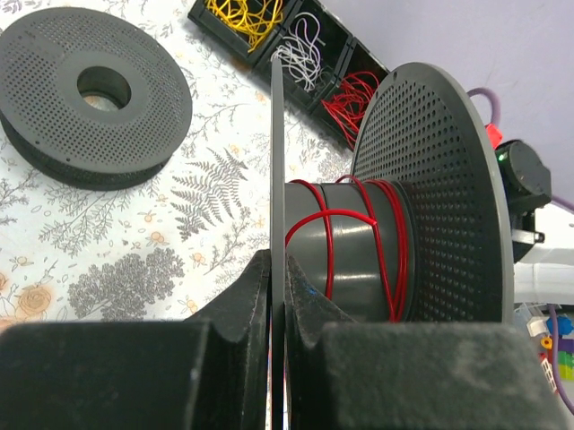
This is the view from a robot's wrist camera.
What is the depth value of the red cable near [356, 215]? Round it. about 0.16 meters
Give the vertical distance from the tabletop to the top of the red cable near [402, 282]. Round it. about 0.35 meters
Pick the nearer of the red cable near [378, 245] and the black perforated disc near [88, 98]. the red cable
